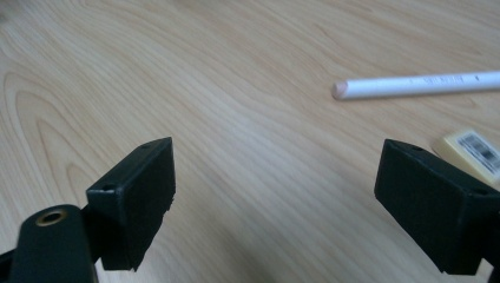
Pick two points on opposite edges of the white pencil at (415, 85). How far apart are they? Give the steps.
Actual size ≈ 1.3 cm
Edge pixels: (415, 75), (416, 94)
Size in pixels = √((416 − 415)² + (94 − 75)²) = 19 px
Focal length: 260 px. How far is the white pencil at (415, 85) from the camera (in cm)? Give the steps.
Distance from the camera = focal length × actual size / size in pixels = 260 × 1.3 / 19 = 17.8 cm
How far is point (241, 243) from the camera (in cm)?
12.9
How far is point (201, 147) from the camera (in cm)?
16.1
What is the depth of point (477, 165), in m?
0.14
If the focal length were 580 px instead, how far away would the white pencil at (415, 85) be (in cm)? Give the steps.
Distance from the camera = focal length × actual size / size in pixels = 580 × 1.3 / 19 = 39.7 cm
